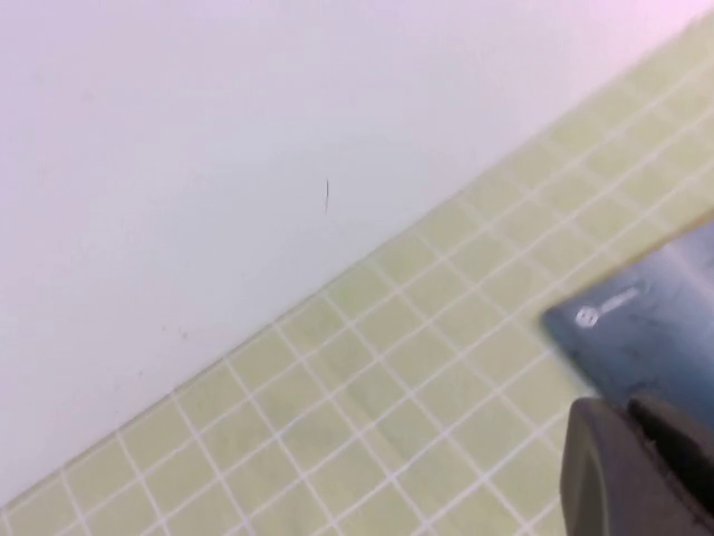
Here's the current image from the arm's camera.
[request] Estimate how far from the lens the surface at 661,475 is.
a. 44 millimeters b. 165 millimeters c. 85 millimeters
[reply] c. 85 millimeters
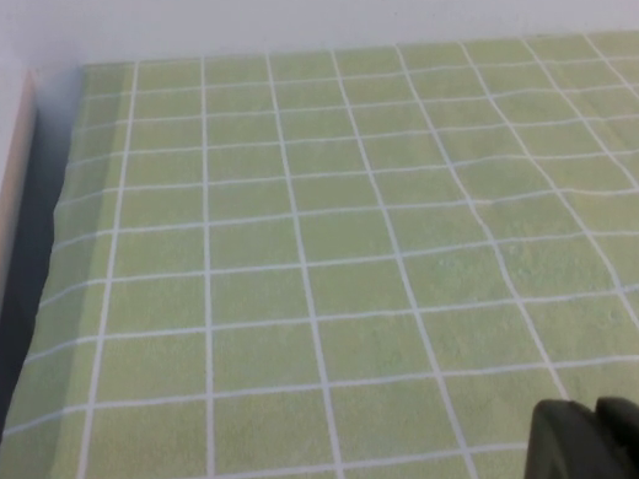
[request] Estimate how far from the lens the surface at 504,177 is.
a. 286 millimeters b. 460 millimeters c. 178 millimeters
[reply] b. 460 millimeters
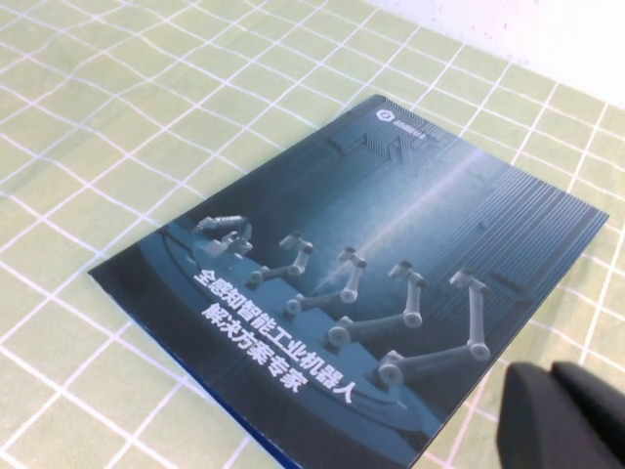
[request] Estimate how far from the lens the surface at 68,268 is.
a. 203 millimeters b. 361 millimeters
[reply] b. 361 millimeters
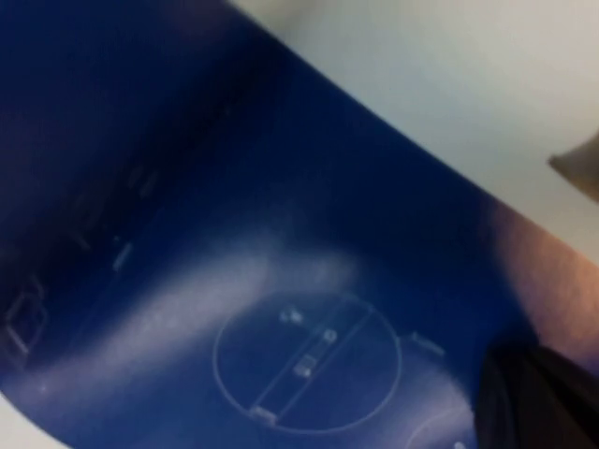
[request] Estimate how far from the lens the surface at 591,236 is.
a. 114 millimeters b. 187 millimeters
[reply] a. 114 millimeters
